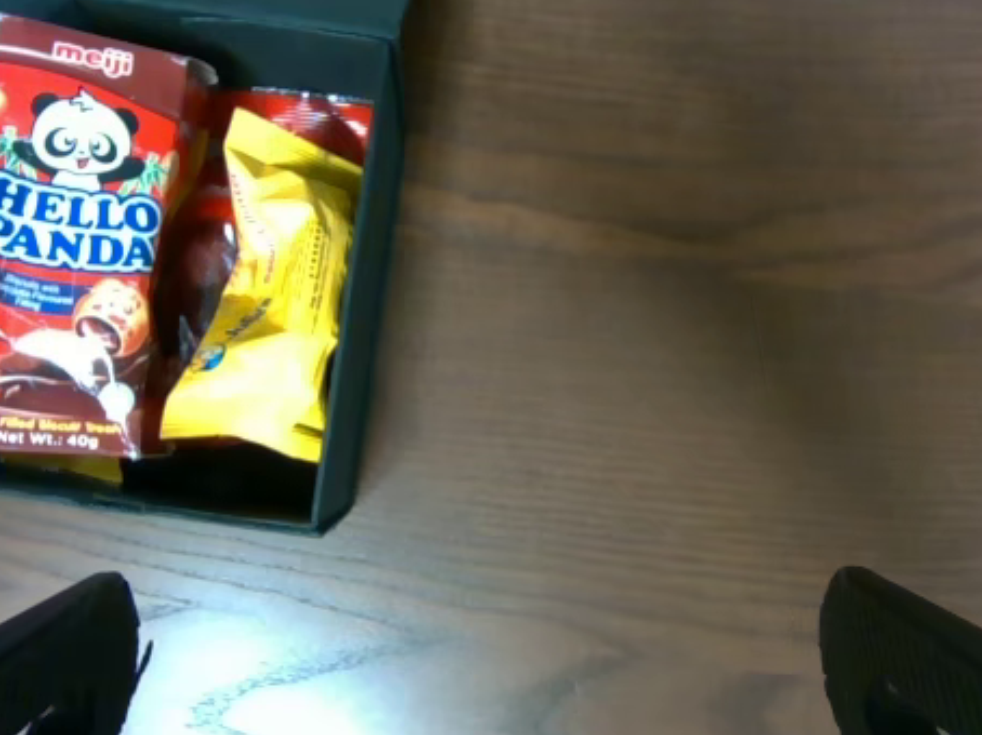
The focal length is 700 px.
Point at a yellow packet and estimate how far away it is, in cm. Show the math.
Location: (245, 394)
Edges: (241, 437), (290, 132)
Apparent size = √((290 − 241)² + (437 − 132)²) = 309 px
True size ≈ 10.8 cm
Distance = focal length × true size / apparent size = 700 × 10.8 / 309 = 24.5 cm
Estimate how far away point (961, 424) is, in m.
0.326
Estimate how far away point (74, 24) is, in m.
0.260
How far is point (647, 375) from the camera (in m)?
0.324
